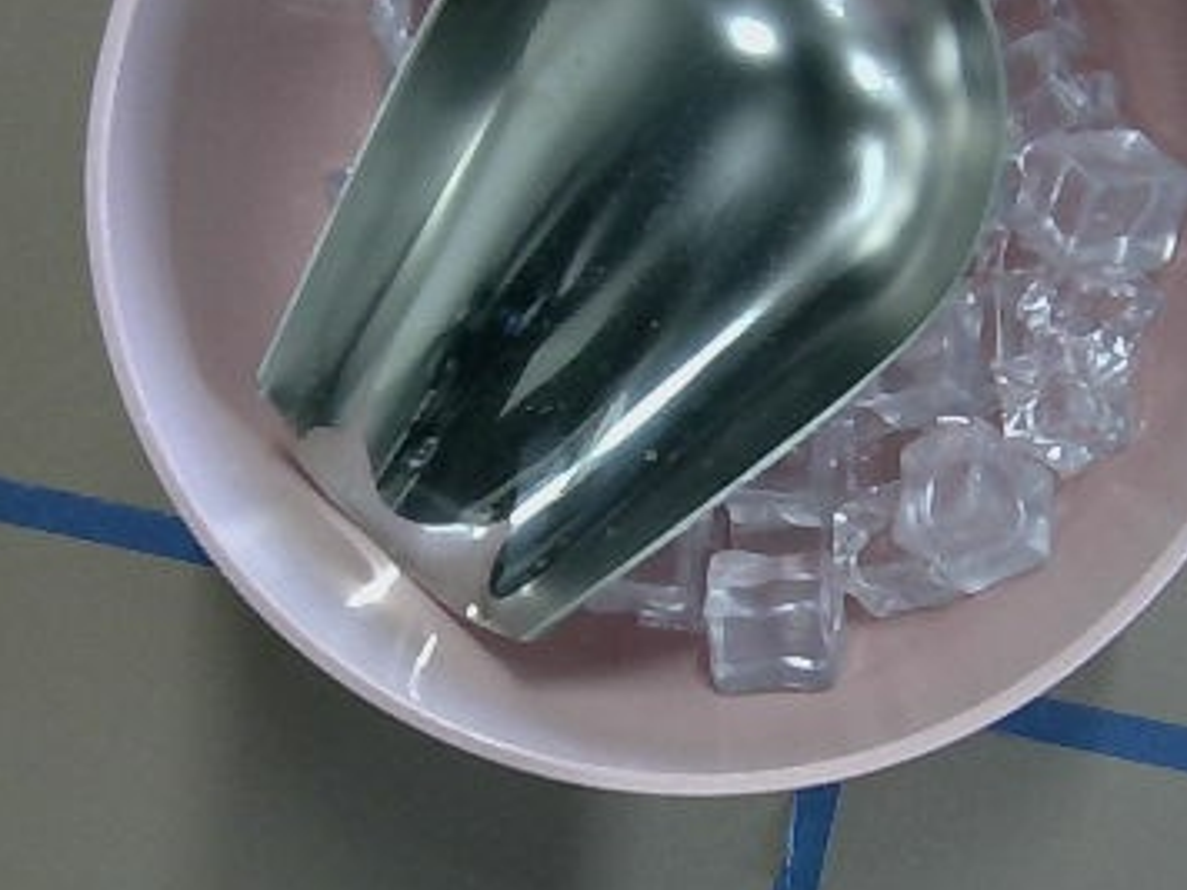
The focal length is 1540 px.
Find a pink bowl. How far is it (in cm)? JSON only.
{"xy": [238, 68], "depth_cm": 28.7}
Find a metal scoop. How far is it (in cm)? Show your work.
Pixel: (675, 175)
Edge pixels: (431, 20), (943, 292)
Apparent size = sqrt((943 - 431)^2 + (292 - 20)^2) = 580 px
True size: about 9.8 cm
Depth = focal length * true size / apparent size = 1540 * 9.8 / 580 = 26.0 cm
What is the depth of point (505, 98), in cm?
26.3
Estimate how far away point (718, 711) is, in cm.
29.1
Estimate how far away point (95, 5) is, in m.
0.355
